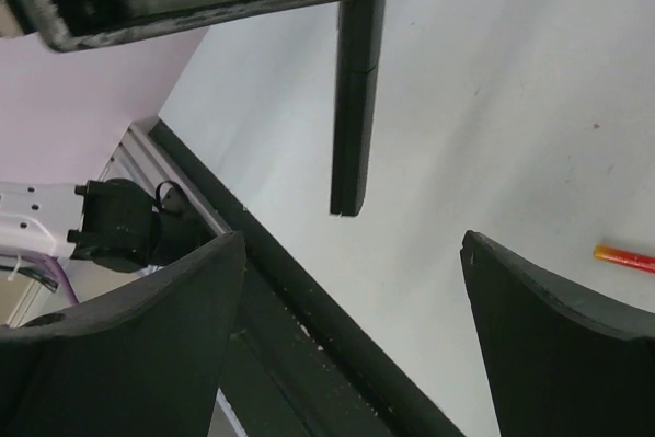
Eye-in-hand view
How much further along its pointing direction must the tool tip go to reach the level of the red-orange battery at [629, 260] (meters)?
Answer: 0.062 meters
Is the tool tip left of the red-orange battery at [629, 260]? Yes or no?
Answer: Yes
